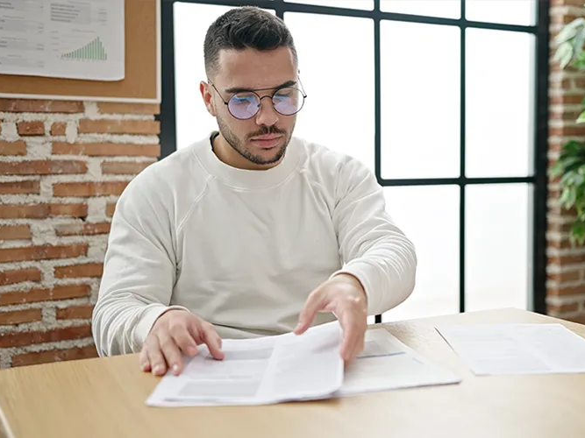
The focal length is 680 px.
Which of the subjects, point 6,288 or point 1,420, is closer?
point 1,420

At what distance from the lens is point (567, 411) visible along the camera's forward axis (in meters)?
0.91

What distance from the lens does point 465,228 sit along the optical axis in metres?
3.20

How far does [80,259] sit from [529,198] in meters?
2.21

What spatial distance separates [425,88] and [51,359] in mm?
1924

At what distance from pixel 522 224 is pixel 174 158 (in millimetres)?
2190

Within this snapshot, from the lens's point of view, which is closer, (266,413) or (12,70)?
(266,413)

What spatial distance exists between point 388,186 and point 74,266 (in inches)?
55.1

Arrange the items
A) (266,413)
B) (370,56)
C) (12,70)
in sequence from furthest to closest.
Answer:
(370,56) > (12,70) > (266,413)

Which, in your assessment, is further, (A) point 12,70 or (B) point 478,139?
(B) point 478,139

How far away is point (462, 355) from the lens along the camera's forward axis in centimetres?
115

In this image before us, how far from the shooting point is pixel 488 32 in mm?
3159

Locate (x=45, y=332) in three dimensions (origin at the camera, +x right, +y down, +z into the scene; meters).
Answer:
(-0.80, 0.37, 2.19)

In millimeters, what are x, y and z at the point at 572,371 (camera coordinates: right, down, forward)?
(439, 240, 1067)

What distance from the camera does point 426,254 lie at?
3128 mm

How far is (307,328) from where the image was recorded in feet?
3.85

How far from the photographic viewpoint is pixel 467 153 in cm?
317

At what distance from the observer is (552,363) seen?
43.7 inches

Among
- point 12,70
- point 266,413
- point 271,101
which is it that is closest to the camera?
point 266,413

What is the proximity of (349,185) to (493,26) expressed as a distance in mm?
1762

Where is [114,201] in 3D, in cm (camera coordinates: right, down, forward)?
(-60, -6, 227)

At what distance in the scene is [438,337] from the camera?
126 cm

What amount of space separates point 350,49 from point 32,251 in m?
1.50
